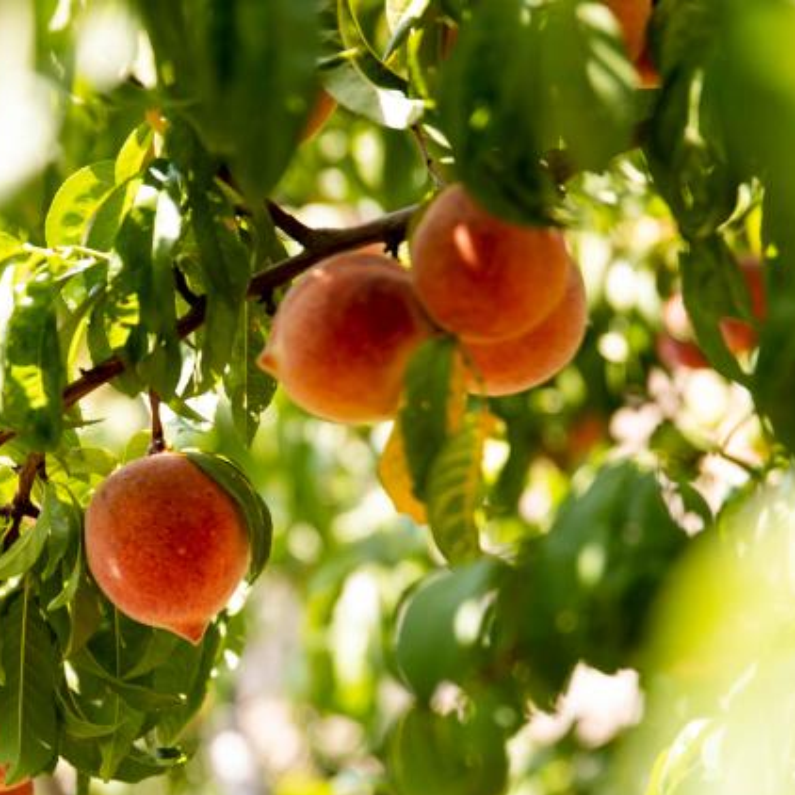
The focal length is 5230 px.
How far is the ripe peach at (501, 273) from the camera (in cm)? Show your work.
Opposite edges: (411, 236), (560, 304)
Physical size ≈ 6.2 cm
Apparent size = √((560 - 411)² + (304 - 236)²) = 164 px
Depth = focal length · physical size / apparent size = 5230 · 6.2 / 164 = 197.7 cm
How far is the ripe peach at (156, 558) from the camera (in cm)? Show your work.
Opposite edges: (96, 487), (233, 596)
Physical size ≈ 7.0 cm
Apparent size = √((233 - 96)² + (596 - 487)²) = 175 px
Depth = focal length · physical size / apparent size = 5230 · 7.0 / 175 = 209.2 cm
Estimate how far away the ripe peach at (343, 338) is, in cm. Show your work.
Opposite edges: (350, 252), (350, 426)
Physical size ≈ 6.7 cm
Apparent size = 426 - 252 = 174 px
Depth = focal length · physical size / apparent size = 5230 · 6.7 / 174 = 201.4 cm
